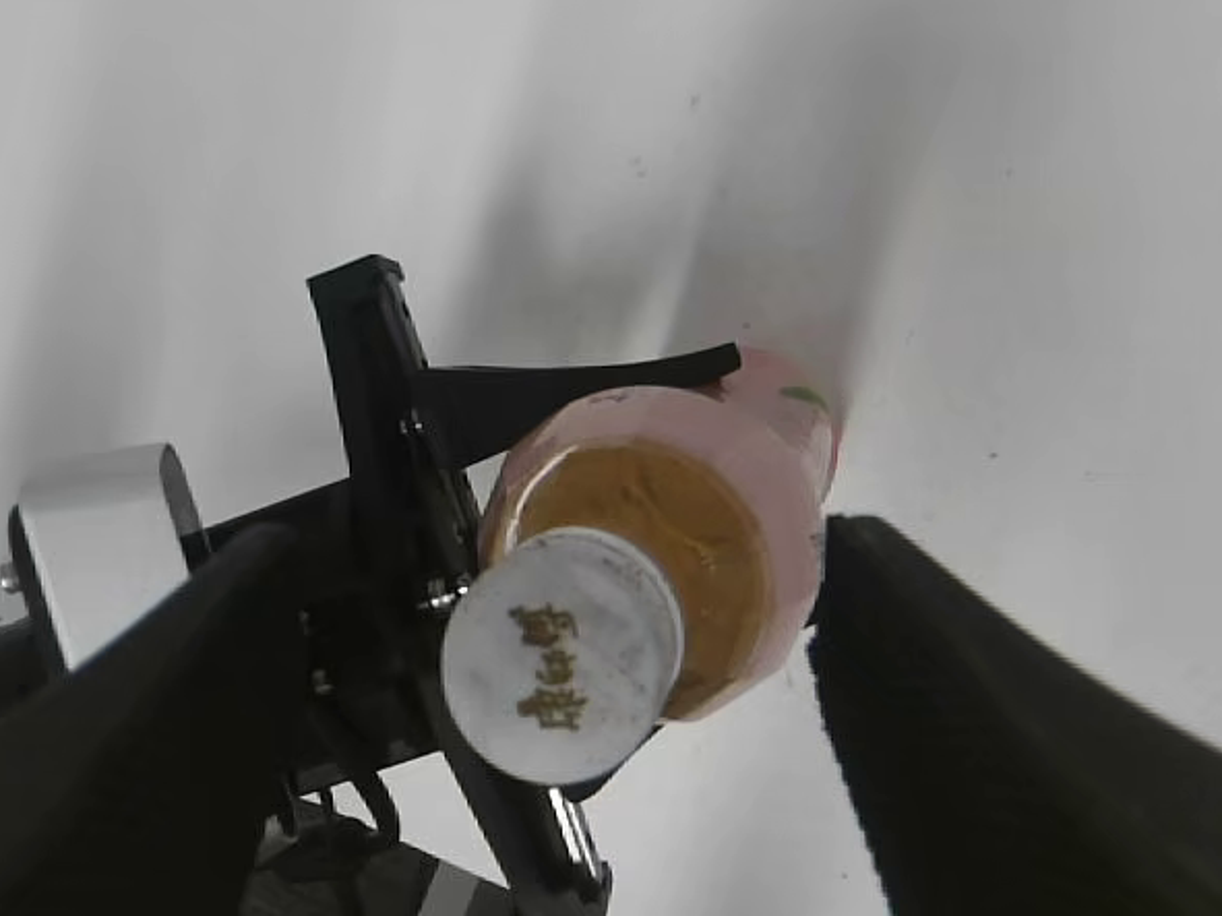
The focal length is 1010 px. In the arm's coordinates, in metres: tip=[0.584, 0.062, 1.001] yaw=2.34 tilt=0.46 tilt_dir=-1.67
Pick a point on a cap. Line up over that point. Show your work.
Cap: at (559, 654)
Spot straight below the gripper: (583, 576)
Error right in the picture: about -0.003 m
Error up in the picture: about -0.010 m
Picture right, in the arm's axes = (cos(yaw), sin(yaw)) = (cos(2.34), sin(2.34)) = (-0.696, 0.718)
Picture up, in the arm's axes = (-sin(yaw), cos(yaw)) = (-0.718, -0.696)
Move = error right * picture right + error up * picture up = -0.003 * (-0.696, 0.718) + (-0.010) * (-0.718, -0.696) = (0.009, 0.005) m
New position = tip + move = (0.584, 0.062) + (0.009, 0.005) = (0.593, 0.067) m
Distance to move = sqrt(0.009^2 + 0.005^2) = 0.010 m
Lined up before moving (within 0.02 m)? 0.010 < 0.02, so yes
